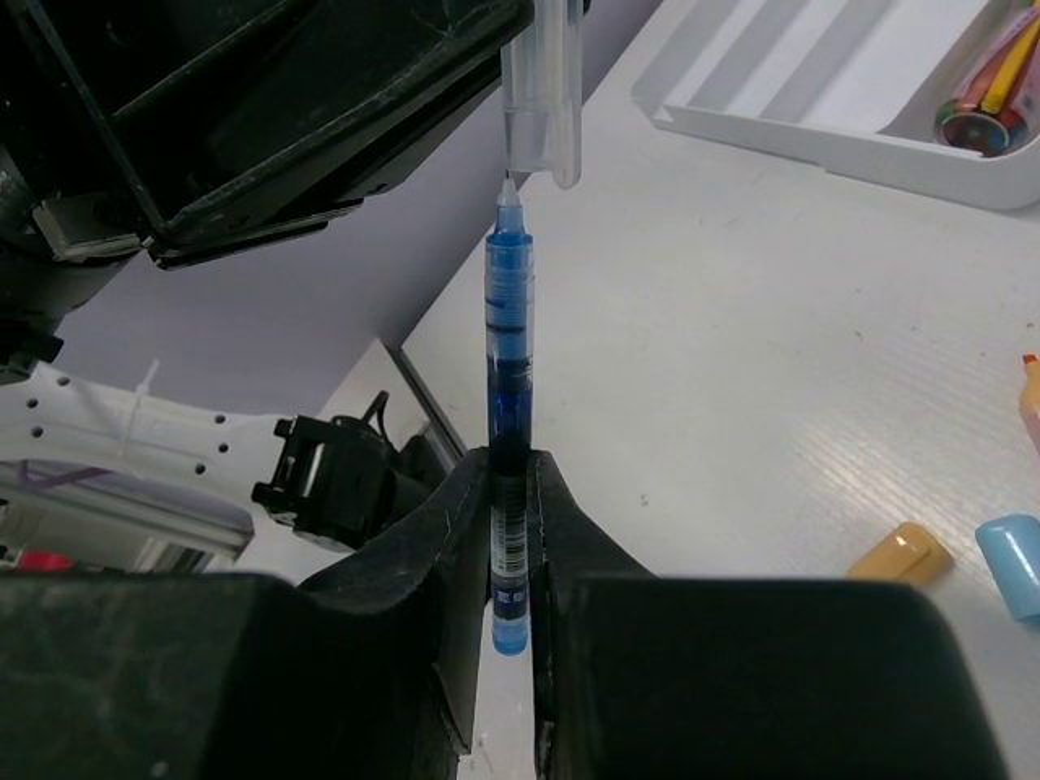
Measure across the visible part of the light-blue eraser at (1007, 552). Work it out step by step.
Real span: about 3.7 cm
Opposite edges: (1007, 515), (1007, 608)
Span in pixels = 608 - 515 = 93 px
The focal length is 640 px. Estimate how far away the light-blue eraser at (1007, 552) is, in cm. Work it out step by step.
Depth = focal length * real span / span in pixels = 640 * 3.7 / 93 = 25.5 cm
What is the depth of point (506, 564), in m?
0.15
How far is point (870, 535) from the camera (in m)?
0.31
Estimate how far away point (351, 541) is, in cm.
43.9
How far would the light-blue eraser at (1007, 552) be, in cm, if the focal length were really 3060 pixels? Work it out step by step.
Depth = focal length * real span / span in pixels = 3060 * 3.7 / 93 = 121.7 cm
